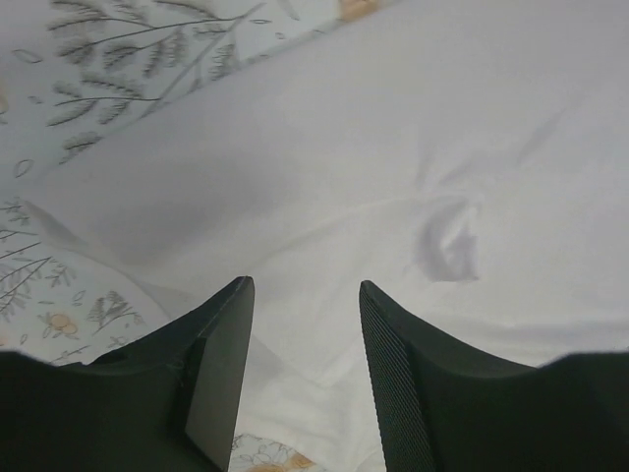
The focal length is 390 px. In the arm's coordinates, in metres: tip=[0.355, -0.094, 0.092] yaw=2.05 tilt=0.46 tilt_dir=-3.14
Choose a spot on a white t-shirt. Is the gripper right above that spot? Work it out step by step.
White t-shirt: at (344, 148)
Where the gripper would land: (274, 210)
Offset right in the picture ≈ 0.039 m
Offset up in the picture ≈ 0.033 m
Picture right, in the arm's axes = (cos(yaw), sin(yaw)) = (cos(2.05), sin(2.05)) = (-0.461, 0.887)
Picture up, in the arm's axes = (-sin(yaw), cos(yaw)) = (-0.887, -0.461)
Move = offset right * picture right + offset up * picture up = 0.039 * (-0.461, 0.887) + 0.033 * (-0.887, -0.461) = (-0.047, 0.019) m
New position = tip + move = (0.355, -0.094) + (-0.047, 0.019) = (0.308, -0.075) m
Length of the move = sqrt((-0.047)^2 + 0.019^2) = 0.051 m
Lined up (within 0.02 m)? 0.051 >= 0.02, so no
